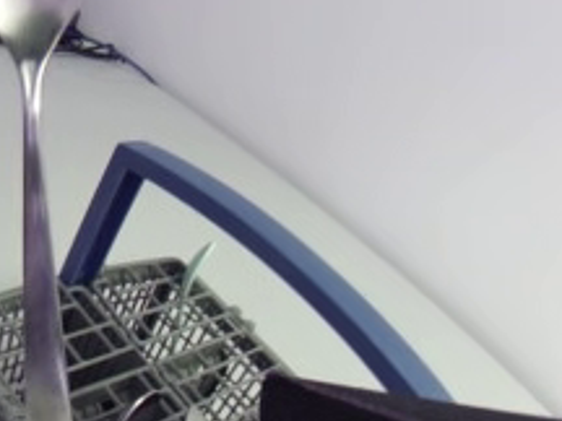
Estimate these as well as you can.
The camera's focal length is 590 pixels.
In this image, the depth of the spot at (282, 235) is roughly 0.22 m.
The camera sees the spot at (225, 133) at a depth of 0.90 m.
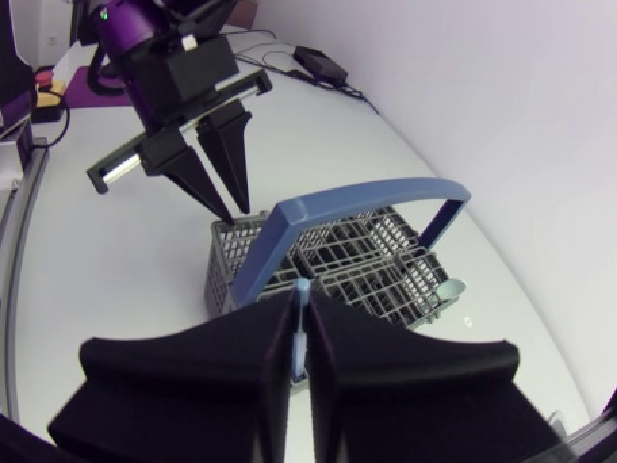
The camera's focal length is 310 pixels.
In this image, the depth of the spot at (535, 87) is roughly 0.50 m.
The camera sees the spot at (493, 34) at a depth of 0.55 m.
